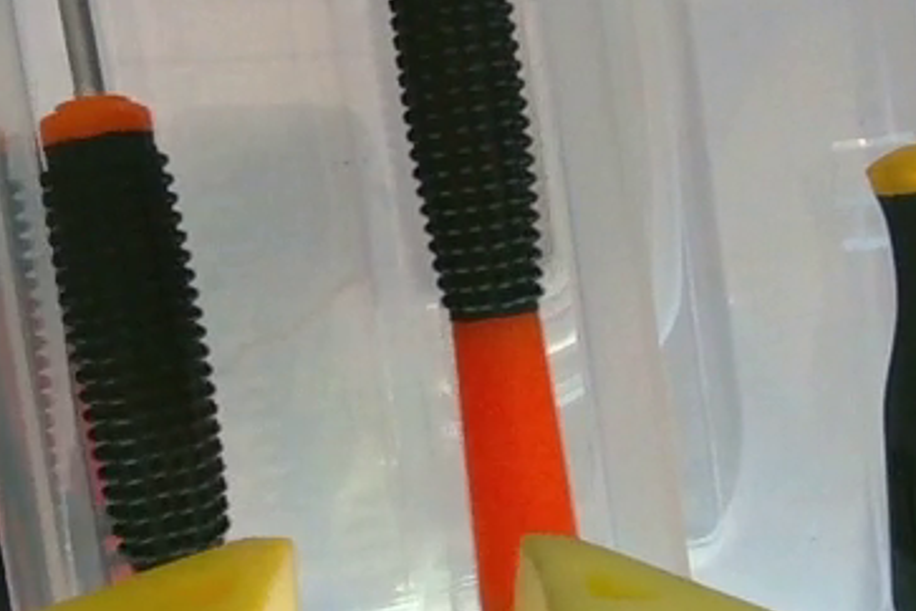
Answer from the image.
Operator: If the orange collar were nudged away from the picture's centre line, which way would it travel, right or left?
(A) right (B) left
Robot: (B) left
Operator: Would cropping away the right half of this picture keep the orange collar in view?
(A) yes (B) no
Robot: (A) yes
